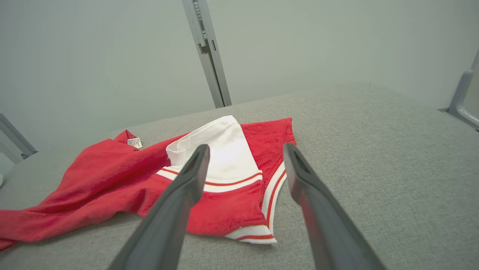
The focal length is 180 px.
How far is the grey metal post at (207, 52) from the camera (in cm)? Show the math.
Physical size ≈ 7.6 cm
Opposite edges: (198, 54), (218, 50)
Size in pixels = √((218 - 198)² + (54 - 50)²) = 20 px
Depth = focal length × physical size / size in pixels = 180 × 7.6 / 20 = 68.4 cm
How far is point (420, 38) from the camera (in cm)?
64.9
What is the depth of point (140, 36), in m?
0.65
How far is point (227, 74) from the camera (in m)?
0.73
